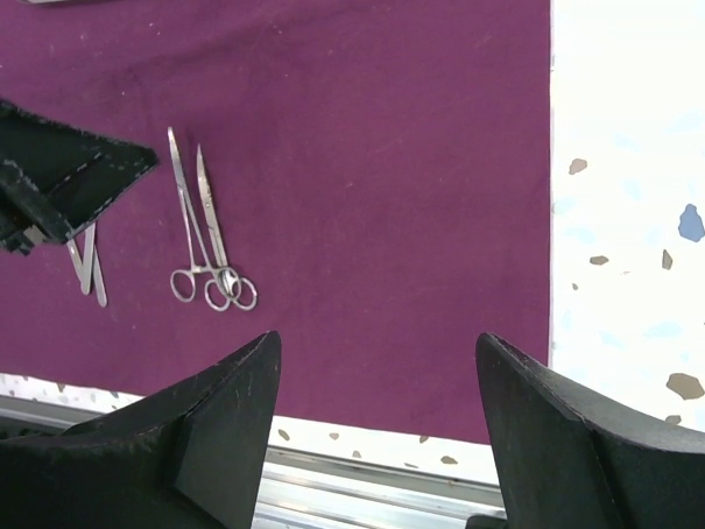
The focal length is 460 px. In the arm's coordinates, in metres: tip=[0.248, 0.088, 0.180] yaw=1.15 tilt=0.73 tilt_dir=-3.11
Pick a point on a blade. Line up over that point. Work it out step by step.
Blade: at (205, 192)
Spot straight below the gripper: (472, 258)
Error right in the image ~ -0.211 m
Error up in the image ~ 0.040 m
Image right, in the arm's axes = (cos(yaw), sin(yaw)) = (cos(1.15), sin(1.15)) = (0.408, 0.913)
Image up, in the arm's axes = (-sin(yaw), cos(yaw)) = (-0.913, 0.408)
Move = error right * image right + error up * image up = -0.211 * (0.408, 0.913) + 0.040 * (-0.913, 0.408) = (-0.123, -0.176) m
Goal = tip + move = (0.248, 0.088) + (-0.123, -0.176) = (0.125, -0.088) m
Distance to move = sqrt((-0.123)**2 + (-0.176)**2) = 0.215 m
Lined up before moving (within 0.02 m)? 0.215 >= 0.02, so no
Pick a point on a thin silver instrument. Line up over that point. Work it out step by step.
Thin silver instrument: at (226, 282)
Spot straight below the gripper: (472, 258)
Error right in the image ~ -0.200 m
Error up in the image ~ -0.033 m
Image right, in the arm's axes = (cos(yaw), sin(yaw)) = (cos(1.15), sin(1.15)) = (0.408, 0.913)
Image up, in the arm's axes = (-sin(yaw), cos(yaw)) = (-0.913, 0.408)
Move = error right * image right + error up * image up = -0.200 * (0.408, 0.913) + (-0.033) * (-0.913, 0.408) = (-0.051, -0.196) m
Goal = tip + move = (0.248, 0.088) + (-0.051, -0.196) = (0.197, -0.108) m
Distance to move = sqrt((-0.051)**2 + (-0.196)**2) = 0.203 m
Lined up before moving (within 0.02 m)? 0.203 >= 0.02, so no
